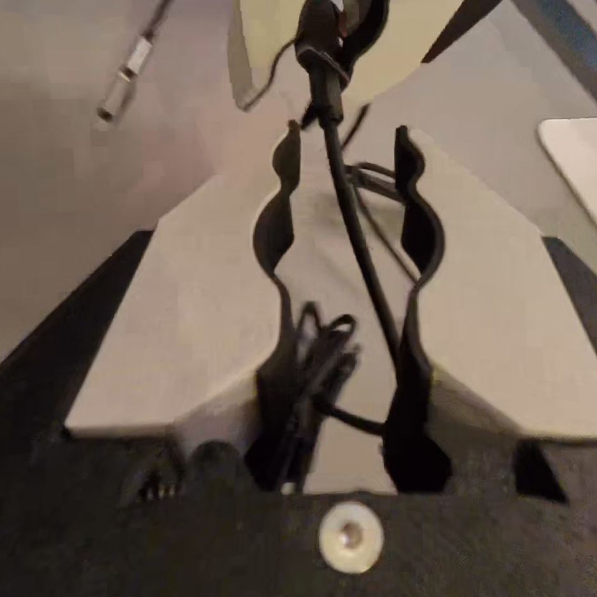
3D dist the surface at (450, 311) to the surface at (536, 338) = 12 millimetres
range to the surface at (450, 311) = 79 millimetres
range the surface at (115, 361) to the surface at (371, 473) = 209 millimetres
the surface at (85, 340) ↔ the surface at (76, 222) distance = 211 millimetres
